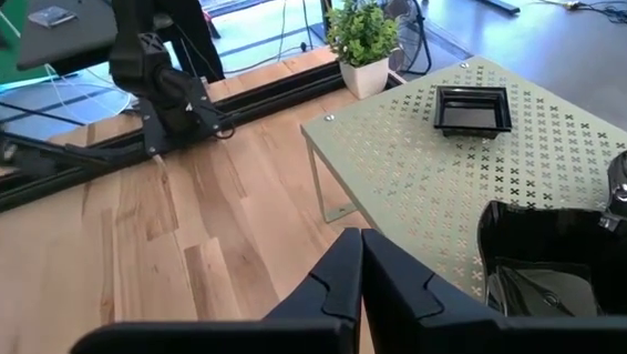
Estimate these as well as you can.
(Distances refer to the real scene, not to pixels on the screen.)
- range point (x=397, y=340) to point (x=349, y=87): 24.5 inches
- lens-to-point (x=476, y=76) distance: 15.1 inches
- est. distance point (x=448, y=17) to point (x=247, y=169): 110.4 inches
